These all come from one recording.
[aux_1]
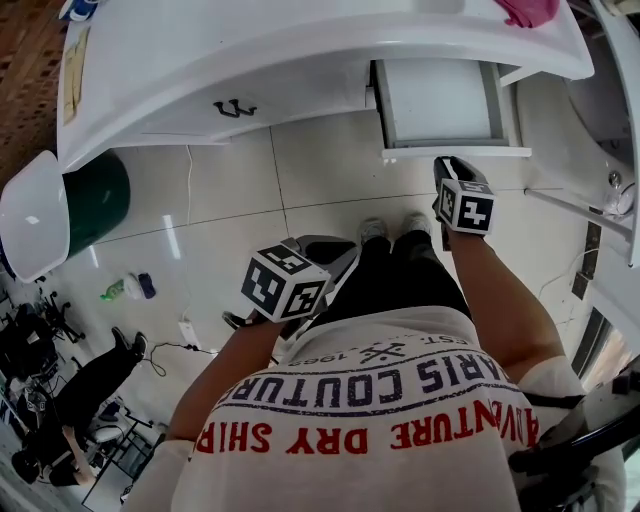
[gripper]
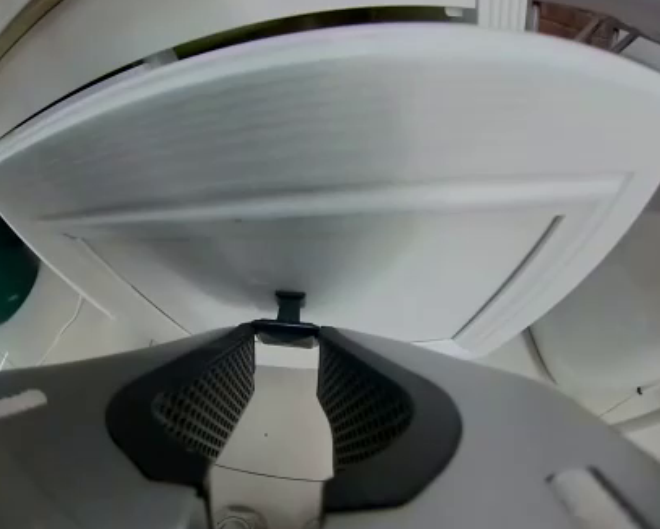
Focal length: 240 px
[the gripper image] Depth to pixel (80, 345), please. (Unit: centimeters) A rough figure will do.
It's roughly 59cm from the lens.

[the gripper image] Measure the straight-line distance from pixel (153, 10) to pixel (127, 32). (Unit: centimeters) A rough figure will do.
Estimated: 4cm.

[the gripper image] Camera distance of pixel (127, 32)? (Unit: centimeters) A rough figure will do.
Looks like 11cm.

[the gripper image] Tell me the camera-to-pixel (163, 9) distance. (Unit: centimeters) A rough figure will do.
Pixel (163, 9) sits about 10cm away.

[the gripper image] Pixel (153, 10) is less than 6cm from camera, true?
No

